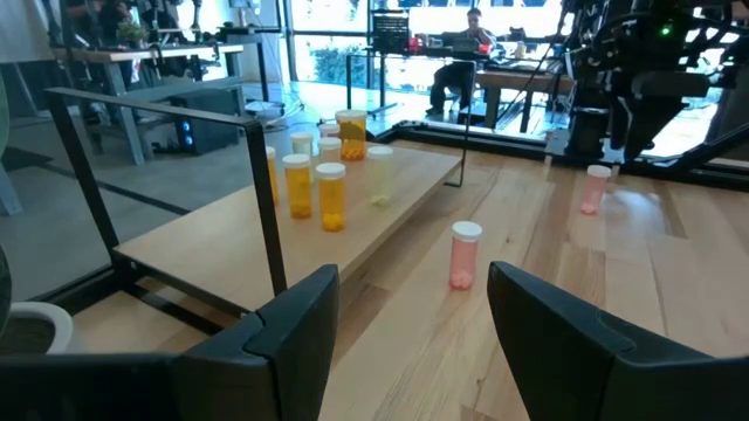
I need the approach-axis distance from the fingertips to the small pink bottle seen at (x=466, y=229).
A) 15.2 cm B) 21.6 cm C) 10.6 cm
B)
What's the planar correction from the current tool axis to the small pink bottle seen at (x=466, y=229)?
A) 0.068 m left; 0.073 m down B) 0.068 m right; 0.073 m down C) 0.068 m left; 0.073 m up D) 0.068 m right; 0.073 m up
B)
